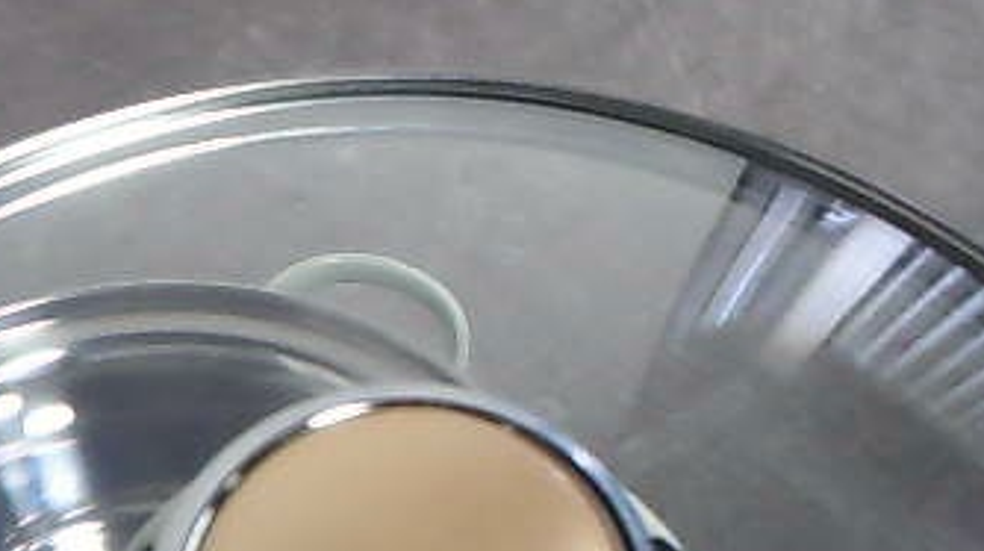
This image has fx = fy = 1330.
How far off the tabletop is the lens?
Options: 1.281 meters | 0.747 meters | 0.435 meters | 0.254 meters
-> 0.435 meters
